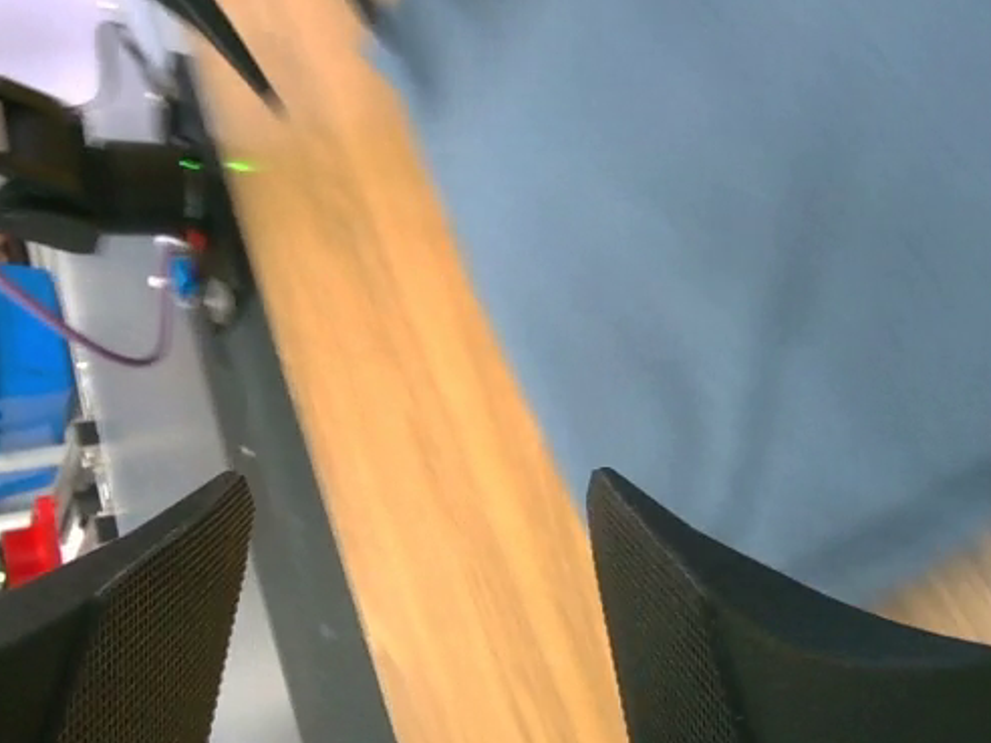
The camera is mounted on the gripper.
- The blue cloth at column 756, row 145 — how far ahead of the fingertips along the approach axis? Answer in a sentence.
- The blue cloth is 0.095 m ahead.
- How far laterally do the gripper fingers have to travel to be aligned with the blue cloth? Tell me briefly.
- From here, 0.085 m to the right.
